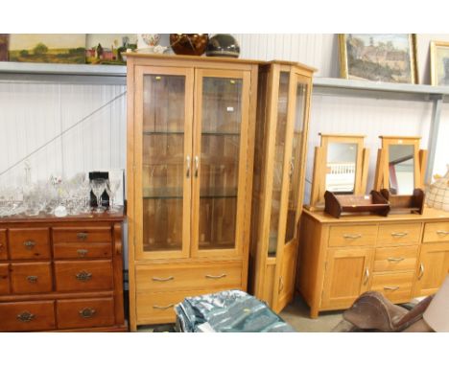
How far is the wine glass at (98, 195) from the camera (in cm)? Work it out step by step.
Edge pixels: (96, 180), (96, 210)
Physical span ≈ 20.0 cm
Span in the image = 210 − 180 = 30 px
Focal length ≈ 360 px
Depth = focal length × physical span / span in the image = 360 × 20.0 / 30 = 240.0 cm
